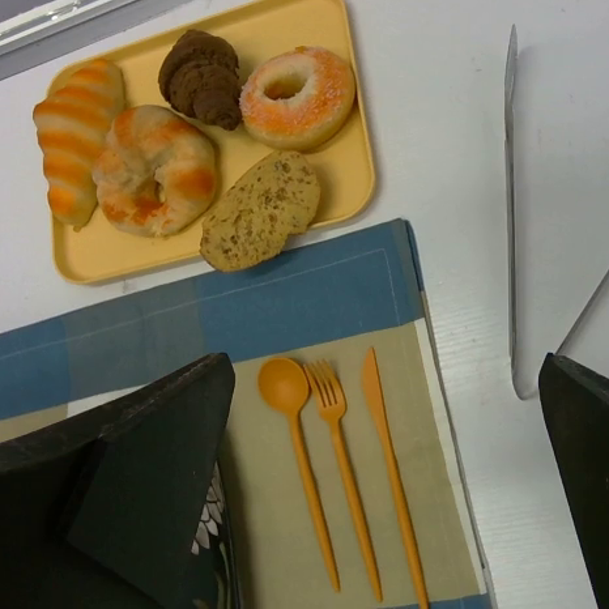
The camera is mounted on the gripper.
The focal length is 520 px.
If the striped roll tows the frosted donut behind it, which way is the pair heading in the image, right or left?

left

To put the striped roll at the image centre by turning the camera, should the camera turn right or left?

left

